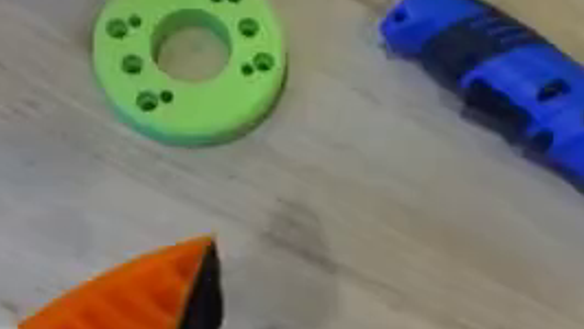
### does the camera sit more than 8 inches from the screwdriver located at column 563, row 117
(yes/no)
Yes.

### Say the depth of the spot at column 337, row 189. [inches]
15.9

### From where this photo was taken, how far away is the spot at column 565, row 270? [inches]
15.8

### Range to the spot at column 124, row 227? [inches]
15.3

### Estimate depth: the spot at column 271, row 123. [inches]
16.1

